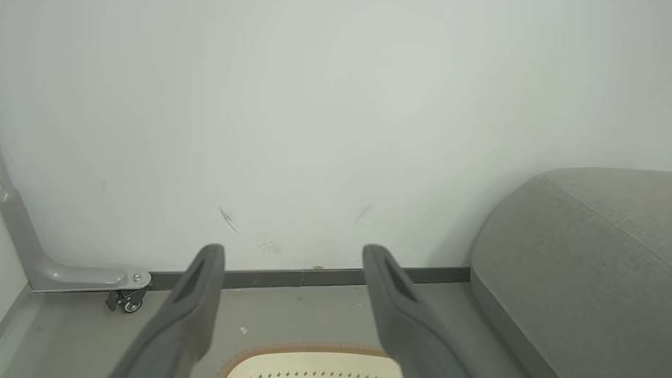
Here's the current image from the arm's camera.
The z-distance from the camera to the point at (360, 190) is 62.5 cm.
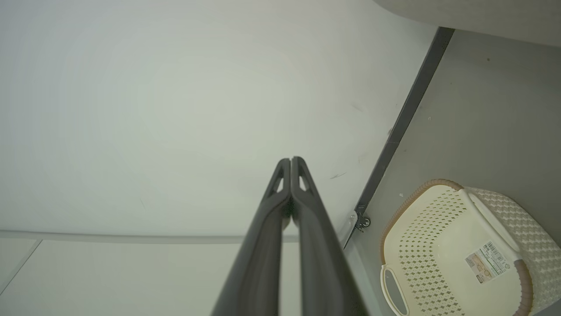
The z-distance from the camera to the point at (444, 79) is 50.5 cm.
